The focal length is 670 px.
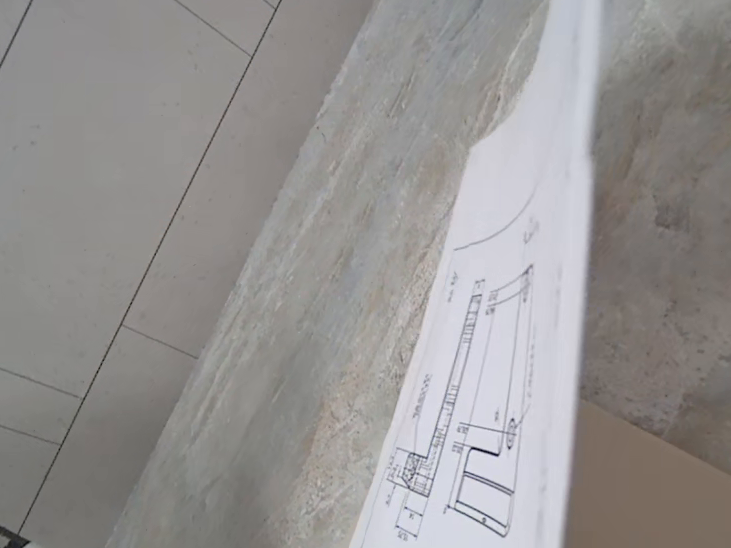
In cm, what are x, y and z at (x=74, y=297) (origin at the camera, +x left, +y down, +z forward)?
(20.3, 2.2, 57.1)

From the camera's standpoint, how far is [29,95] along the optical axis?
0.544m

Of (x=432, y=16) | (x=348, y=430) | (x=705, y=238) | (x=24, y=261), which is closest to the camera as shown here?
(x=705, y=238)

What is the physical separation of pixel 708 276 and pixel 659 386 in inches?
1.18

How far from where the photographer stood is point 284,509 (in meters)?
0.312

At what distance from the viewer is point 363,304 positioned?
33.3 cm

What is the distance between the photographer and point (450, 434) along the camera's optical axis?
0.606 ft

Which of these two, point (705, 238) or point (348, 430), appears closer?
point (705, 238)

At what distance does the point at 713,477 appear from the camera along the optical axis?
0.430ft

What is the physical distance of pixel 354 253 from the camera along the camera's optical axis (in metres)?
0.368

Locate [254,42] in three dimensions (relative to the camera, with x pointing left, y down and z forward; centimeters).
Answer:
(7.3, -15.8, 57.8)

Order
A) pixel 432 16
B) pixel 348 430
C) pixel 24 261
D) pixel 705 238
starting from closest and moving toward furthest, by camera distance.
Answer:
pixel 705 238 < pixel 348 430 < pixel 432 16 < pixel 24 261

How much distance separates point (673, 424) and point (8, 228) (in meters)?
0.510

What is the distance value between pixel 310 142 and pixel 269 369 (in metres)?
0.178

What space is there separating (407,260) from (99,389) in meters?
0.360

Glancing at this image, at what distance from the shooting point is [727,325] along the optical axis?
0.488 feet

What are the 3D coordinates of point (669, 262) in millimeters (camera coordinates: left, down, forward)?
(-84, -4, 175)

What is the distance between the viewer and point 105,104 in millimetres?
557

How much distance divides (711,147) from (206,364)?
0.394 meters

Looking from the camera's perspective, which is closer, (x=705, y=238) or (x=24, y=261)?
(x=705, y=238)

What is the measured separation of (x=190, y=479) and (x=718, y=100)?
0.366 m

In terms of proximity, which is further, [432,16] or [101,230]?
[101,230]

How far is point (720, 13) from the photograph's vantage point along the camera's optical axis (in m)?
0.201
